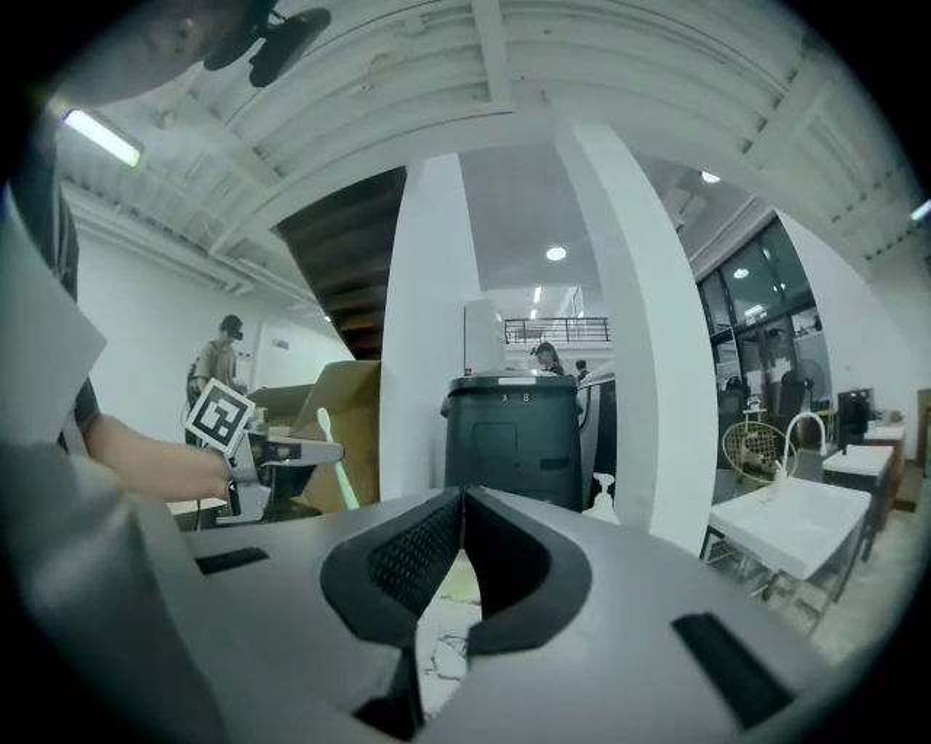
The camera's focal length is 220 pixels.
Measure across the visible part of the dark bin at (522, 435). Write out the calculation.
True size ≈ 52.3 cm
Edge pixels: (447, 441), (579, 441)
Size in pixels = 579 - 447 = 132 px
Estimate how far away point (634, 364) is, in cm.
53.9
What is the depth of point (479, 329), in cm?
195.1
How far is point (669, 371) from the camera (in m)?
0.431
